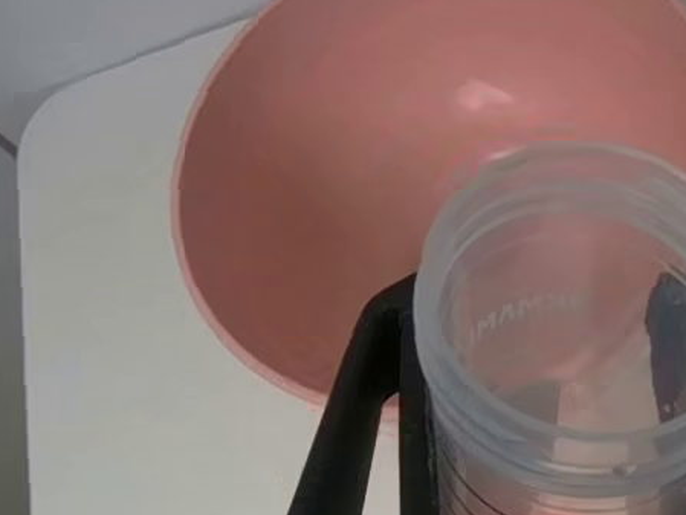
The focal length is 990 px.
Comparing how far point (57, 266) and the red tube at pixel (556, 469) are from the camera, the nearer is the red tube at pixel (556, 469).
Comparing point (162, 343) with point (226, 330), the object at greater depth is point (162, 343).
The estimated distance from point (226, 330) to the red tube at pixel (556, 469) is 17.6 cm.
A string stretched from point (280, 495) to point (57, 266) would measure 13.1 cm.
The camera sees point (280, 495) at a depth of 32.1 cm.
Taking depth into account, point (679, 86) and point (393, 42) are 9.5 cm apart.
